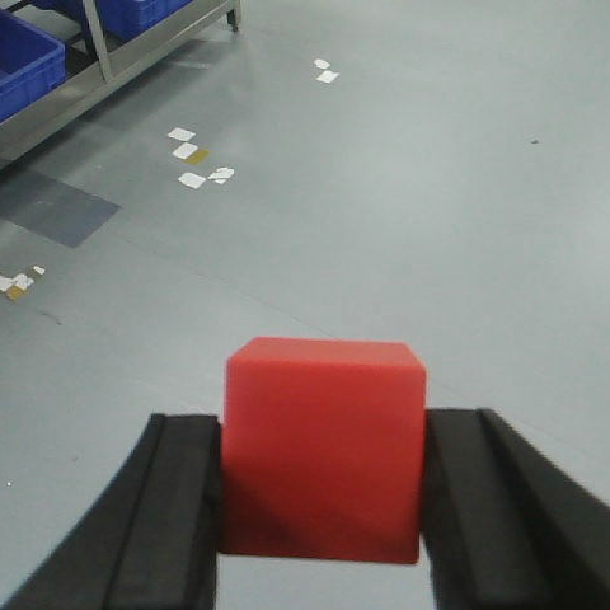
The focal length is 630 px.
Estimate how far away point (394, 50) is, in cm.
218.6
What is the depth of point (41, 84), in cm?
162.6
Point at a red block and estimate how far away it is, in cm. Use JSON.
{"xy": [324, 432], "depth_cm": 12.5}
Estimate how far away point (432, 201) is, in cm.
162.3
